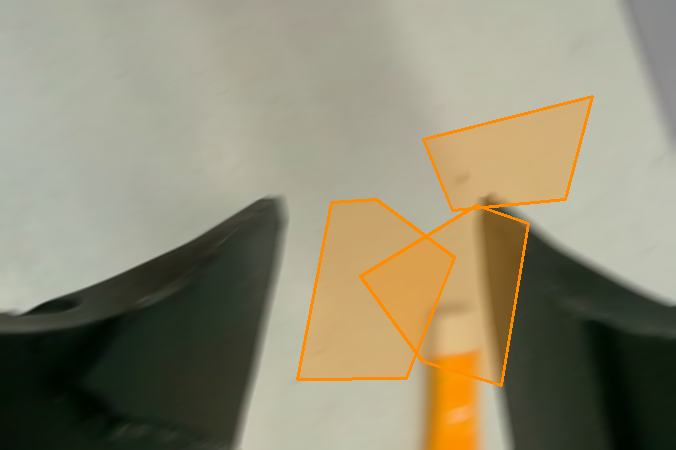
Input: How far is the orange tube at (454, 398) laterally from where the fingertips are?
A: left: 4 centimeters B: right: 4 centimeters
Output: B
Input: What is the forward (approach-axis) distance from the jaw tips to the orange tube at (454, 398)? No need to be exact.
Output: 2 centimeters.
